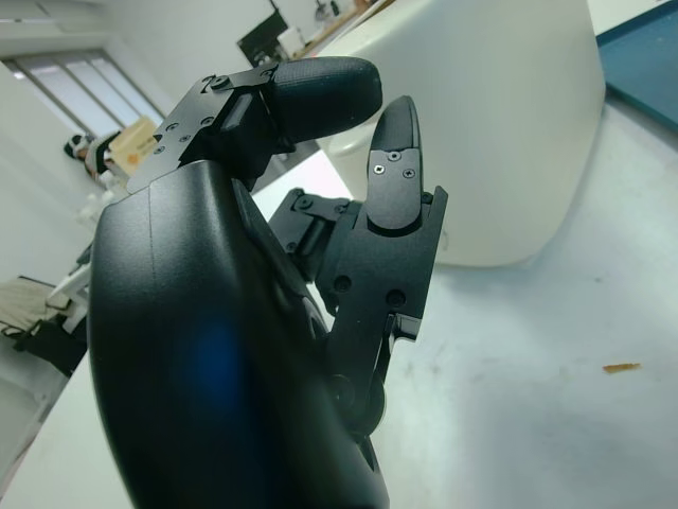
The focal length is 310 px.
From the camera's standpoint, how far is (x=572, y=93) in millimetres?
209

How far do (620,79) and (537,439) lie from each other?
0.333m

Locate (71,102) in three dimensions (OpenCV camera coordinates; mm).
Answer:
(-2319, -1285, 2771)

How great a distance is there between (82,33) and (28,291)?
9.139 ft

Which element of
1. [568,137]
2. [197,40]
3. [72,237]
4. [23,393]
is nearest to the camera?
[568,137]

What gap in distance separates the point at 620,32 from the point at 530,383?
41.0 centimetres

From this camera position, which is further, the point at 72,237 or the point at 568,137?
the point at 72,237

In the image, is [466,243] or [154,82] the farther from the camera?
[154,82]

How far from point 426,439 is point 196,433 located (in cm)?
16.7

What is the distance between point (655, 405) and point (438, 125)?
161 mm

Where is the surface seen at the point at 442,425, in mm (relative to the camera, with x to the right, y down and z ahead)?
(63, 101, 177)

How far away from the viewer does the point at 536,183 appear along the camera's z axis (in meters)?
0.184

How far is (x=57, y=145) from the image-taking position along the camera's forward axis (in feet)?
7.592

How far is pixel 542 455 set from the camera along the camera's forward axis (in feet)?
0.475

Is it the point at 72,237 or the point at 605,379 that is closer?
the point at 605,379

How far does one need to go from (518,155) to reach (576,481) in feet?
0.514

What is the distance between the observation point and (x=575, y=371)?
6.30 inches

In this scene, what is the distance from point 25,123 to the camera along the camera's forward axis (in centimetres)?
217.0

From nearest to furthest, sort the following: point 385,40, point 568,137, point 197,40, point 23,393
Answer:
point 385,40 < point 568,137 < point 23,393 < point 197,40

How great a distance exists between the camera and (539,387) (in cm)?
16.4

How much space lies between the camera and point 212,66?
340.1 cm

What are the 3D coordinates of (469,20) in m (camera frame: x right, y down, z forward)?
(0.062, -0.100, 0.139)

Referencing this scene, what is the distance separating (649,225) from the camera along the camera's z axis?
0.614ft
